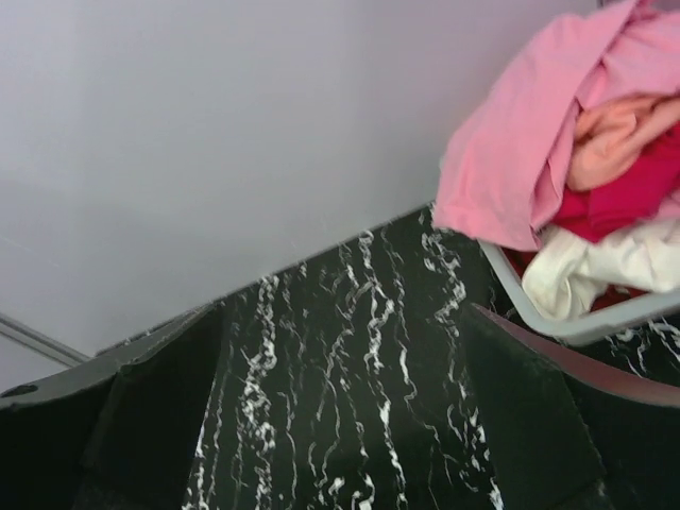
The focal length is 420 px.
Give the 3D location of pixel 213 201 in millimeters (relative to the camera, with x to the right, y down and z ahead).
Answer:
(-220, -98, 696)

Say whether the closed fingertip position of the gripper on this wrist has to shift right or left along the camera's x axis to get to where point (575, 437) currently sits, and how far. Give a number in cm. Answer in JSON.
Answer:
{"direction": "right", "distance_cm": 4.5}

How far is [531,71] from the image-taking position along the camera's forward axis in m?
0.419

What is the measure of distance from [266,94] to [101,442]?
0.565 m

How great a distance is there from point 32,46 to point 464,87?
0.562 meters

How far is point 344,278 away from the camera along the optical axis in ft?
2.338

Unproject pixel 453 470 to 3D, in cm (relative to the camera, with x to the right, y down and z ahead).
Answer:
(11.6, 22.5, 44.2)

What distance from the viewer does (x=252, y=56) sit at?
53.6 cm

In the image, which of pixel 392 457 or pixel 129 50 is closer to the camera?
pixel 392 457

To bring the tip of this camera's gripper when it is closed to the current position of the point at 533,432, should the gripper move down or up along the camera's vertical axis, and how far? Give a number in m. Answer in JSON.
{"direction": "down", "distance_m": 0.020}

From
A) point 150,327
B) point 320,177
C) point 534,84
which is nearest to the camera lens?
point 534,84

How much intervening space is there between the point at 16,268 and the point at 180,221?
0.345 meters

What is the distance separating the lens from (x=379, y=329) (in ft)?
1.993

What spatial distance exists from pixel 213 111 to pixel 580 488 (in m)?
0.612

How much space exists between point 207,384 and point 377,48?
520mm

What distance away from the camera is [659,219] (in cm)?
35.0

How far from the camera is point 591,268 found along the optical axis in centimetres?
37.9

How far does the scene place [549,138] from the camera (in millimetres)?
384

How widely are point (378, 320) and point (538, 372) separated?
0.534 metres

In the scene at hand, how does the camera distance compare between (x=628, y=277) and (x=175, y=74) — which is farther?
(x=175, y=74)

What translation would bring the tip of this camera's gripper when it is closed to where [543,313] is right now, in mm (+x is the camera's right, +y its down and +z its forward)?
(195, 33, 253)

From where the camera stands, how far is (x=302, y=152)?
64.1 cm

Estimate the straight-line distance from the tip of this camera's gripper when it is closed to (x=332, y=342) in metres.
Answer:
0.501

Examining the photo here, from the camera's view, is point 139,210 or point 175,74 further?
point 139,210

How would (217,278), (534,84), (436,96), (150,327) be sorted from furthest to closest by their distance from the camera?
(150,327), (217,278), (436,96), (534,84)

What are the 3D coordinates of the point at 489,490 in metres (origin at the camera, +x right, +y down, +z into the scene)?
(0.145, 0.231, 0.413)

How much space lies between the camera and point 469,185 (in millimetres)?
469
